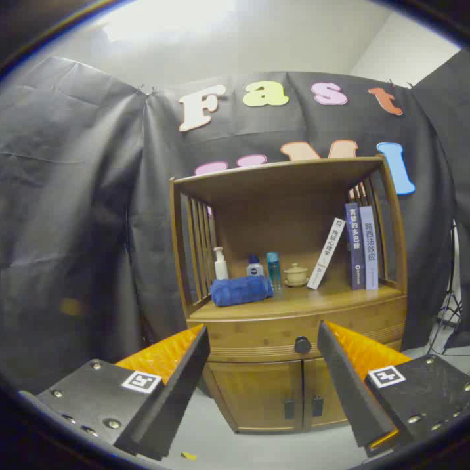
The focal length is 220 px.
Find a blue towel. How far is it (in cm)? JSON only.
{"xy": [245, 289], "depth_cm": 57.4}
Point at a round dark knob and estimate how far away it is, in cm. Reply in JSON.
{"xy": [300, 345], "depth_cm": 43.6}
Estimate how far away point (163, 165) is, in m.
0.86
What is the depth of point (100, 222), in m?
0.62
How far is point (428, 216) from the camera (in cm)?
83.5
